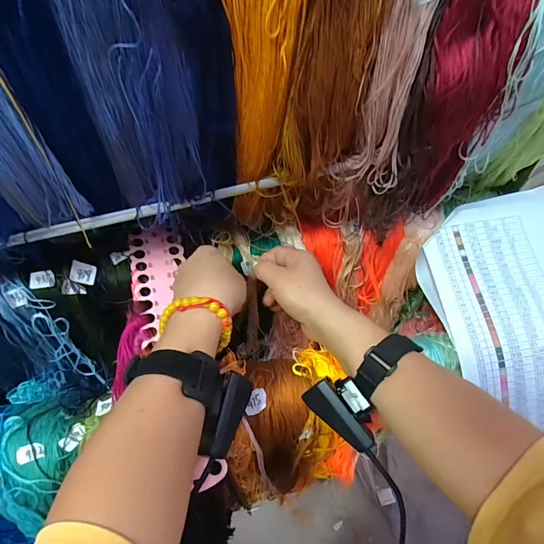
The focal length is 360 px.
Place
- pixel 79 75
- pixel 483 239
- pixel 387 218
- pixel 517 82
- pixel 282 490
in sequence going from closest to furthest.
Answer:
pixel 79 75 → pixel 517 82 → pixel 387 218 → pixel 483 239 → pixel 282 490

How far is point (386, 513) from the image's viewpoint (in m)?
1.097

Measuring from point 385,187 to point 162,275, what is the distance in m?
0.243

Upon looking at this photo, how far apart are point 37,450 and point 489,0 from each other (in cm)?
49.9

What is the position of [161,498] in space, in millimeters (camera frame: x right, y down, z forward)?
(-61, 125, 183)

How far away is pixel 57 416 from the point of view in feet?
1.084

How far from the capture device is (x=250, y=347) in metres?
0.524

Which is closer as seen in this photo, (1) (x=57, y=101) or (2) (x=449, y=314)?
(1) (x=57, y=101)

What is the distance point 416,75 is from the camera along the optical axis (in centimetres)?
30.2

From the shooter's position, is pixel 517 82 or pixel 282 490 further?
pixel 282 490

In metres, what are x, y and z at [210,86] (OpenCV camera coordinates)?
(-0.042, -0.126, 0.275)

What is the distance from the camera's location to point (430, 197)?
1.303ft

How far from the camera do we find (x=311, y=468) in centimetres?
46.5

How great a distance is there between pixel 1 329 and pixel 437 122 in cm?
47.6

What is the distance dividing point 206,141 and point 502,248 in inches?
13.60

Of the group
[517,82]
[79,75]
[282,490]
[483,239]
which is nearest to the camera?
[79,75]

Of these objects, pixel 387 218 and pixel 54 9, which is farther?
pixel 387 218

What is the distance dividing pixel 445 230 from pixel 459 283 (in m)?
0.069

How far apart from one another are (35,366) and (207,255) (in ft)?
0.909

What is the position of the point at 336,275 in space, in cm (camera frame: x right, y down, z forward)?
(8.3, 0.9, 46.1)

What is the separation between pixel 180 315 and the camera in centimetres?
27.6

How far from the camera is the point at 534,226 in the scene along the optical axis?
0.425 meters

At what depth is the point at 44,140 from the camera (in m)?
0.279
